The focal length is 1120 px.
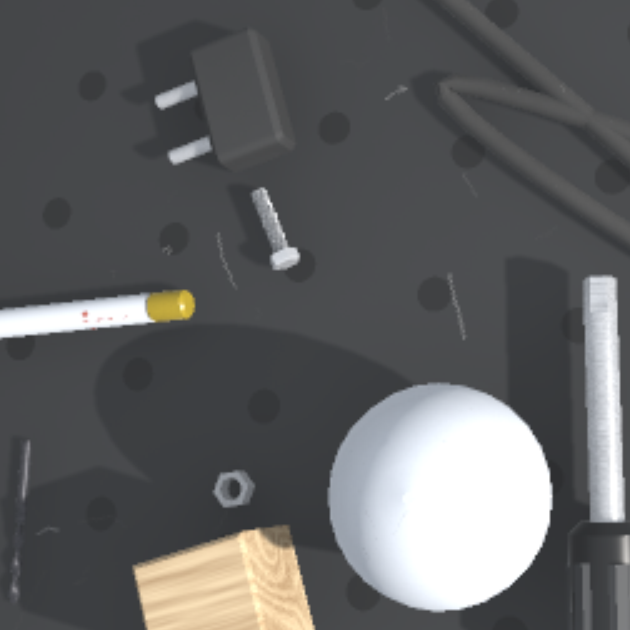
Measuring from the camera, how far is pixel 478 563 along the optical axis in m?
0.264

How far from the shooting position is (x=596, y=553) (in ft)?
0.917

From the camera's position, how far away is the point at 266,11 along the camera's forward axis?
1.170 ft

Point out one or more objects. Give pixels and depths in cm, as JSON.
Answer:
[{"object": "bolt", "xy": [273, 233], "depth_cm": 33.9}, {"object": "screwdriver", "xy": [608, 543], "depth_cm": 27.9}, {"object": "ball", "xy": [441, 496], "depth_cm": 26.0}, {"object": "block", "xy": [223, 606], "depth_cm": 30.1}, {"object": "nut", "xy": [243, 488], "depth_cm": 33.4}]

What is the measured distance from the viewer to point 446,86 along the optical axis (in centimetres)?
32.6

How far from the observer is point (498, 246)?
32.0cm

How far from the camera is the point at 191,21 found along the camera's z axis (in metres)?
0.366
